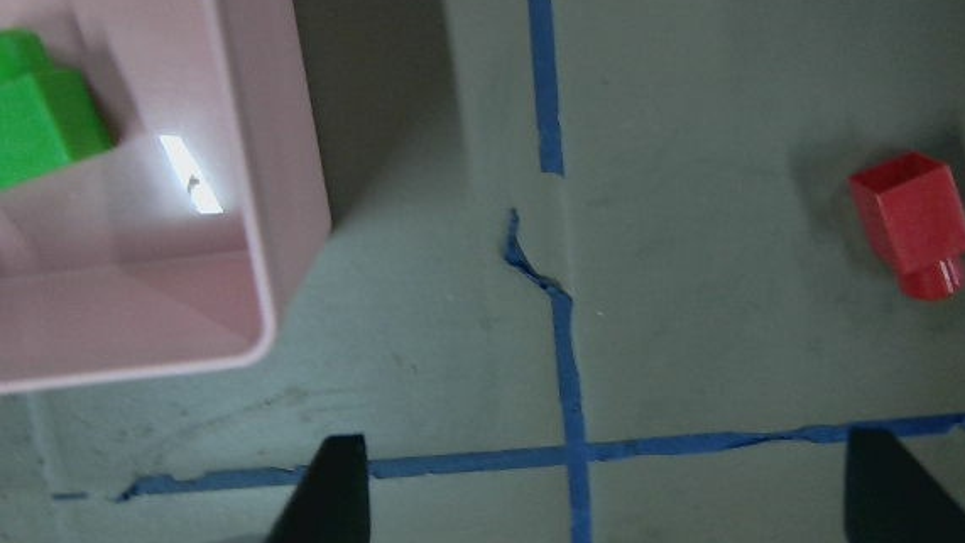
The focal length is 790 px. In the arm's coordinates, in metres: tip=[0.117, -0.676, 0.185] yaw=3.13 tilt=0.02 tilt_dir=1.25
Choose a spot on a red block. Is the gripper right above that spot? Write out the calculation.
Red block: at (906, 198)
Going straight down, the gripper lands at: (574, 242)
Error right in the image: about 0.131 m
Error up in the image: about 0.023 m
Image right, in the arm's axes = (cos(yaw), sin(yaw)) = (cos(3.13), sin(3.13)) = (-1.000, 0.012)
Image up, in the arm's axes = (-sin(yaw), cos(yaw)) = (-0.012, -1.000)
Move = error right * image right + error up * image up = 0.131 * (-1.000, 0.012) + 0.023 * (-0.012, -1.000) = (-0.131, -0.021) m
Goal = tip + move = (0.117, -0.676) + (-0.131, -0.021) = (-0.014, -0.697) m
Length of the move = sqrt((-0.131)^2 + (-0.021)^2) = 0.133 m
Lined up (within 0.02 m)? 0.133 >= 0.02, so no
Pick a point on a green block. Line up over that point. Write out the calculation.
Green block: at (51, 122)
Going straight down, the gripper lands at: (574, 242)
Error right in the image: about -0.205 m
Error up in the image: about 0.060 m
Image right, in the arm's axes = (cos(yaw), sin(yaw)) = (cos(3.13), sin(3.13)) = (-1.000, 0.012)
Image up, in the arm's axes = (-sin(yaw), cos(yaw)) = (-0.012, -1.000)
Move = error right * image right + error up * image up = -0.205 * (-1.000, 0.012) + 0.060 * (-0.012, -1.000) = (0.204, -0.062) m
Goal = tip + move = (0.117, -0.676) + (0.204, -0.062) = (0.321, -0.738) m
Length of the move = sqrt(0.204^2 + (-0.062)^2) = 0.213 m
Lined up before the move (within 0.02 m)? 0.213 >= 0.02, so no
